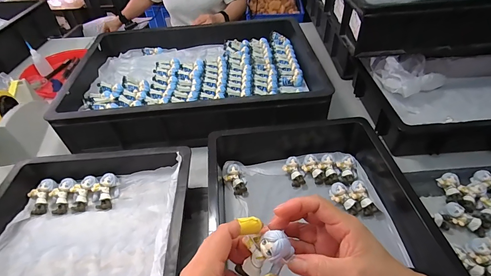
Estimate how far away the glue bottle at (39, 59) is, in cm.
90.0
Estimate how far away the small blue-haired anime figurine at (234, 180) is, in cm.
54.6
